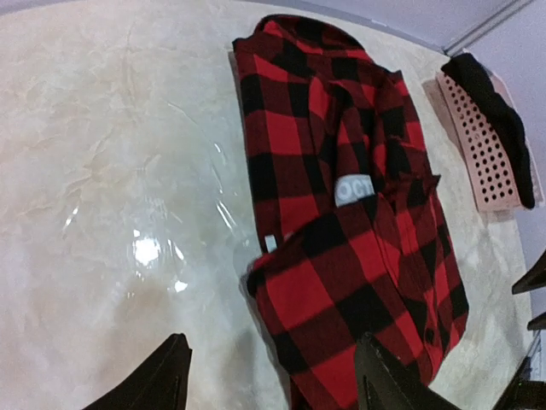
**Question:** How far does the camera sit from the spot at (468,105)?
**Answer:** 39.6 cm.

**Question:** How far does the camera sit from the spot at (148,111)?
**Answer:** 22.2 cm.

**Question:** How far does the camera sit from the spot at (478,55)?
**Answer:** 52.9 cm.

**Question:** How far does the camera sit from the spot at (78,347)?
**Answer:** 15.6 cm.

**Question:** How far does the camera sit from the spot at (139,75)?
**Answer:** 22.6 cm.

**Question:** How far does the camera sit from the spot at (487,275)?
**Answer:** 37.5 cm.

